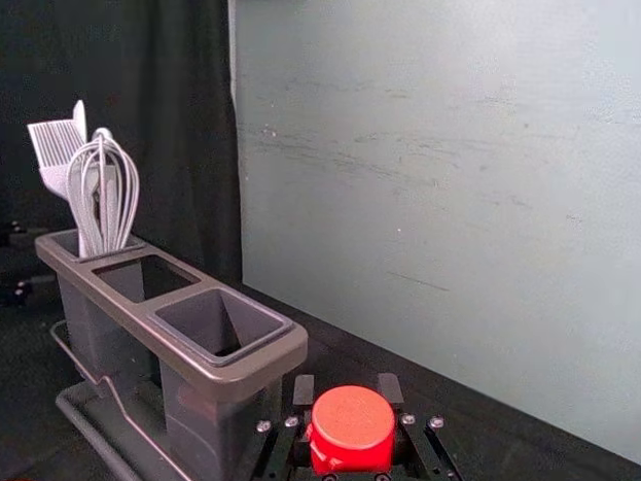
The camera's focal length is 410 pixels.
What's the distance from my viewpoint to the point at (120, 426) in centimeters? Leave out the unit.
33.9

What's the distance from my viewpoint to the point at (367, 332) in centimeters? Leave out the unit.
89.6

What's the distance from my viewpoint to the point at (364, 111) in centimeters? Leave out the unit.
75.9

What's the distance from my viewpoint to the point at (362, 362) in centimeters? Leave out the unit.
46.7

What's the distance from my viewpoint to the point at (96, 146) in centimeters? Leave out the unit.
27.5

